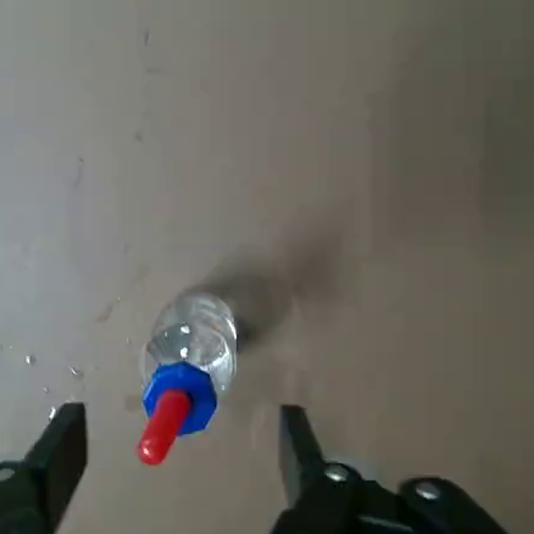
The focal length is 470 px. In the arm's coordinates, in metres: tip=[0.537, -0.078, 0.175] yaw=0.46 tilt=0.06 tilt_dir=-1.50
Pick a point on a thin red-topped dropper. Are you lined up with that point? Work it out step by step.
Thin red-topped dropper: at (173, 406)
Going straight down, the gripper lands at: (204, 302)
Error right in the picture ≈ -0.009 m
Error up in the picture ≈ -0.023 m
Picture right, in the arm's axes = (cos(yaw), sin(yaw)) = (cos(0.46), sin(0.46)) = (0.896, 0.444)
Picture up, in the arm's axes = (-sin(yaw), cos(yaw)) = (-0.444, 0.896)
Move = error right * picture right + error up * picture up = -0.009 * (0.896, 0.444) + (-0.023) * (-0.444, 0.896) = (0.002, -0.025) m
New position = tip + move = (0.537, -0.078) + (0.002, -0.025) = (0.539, -0.103) m
Length of the move = sqrt(0.002^2 + (-0.025)^2) = 0.025 m
Lined up (within 0.02 m)? 0.025 >= 0.02, so no
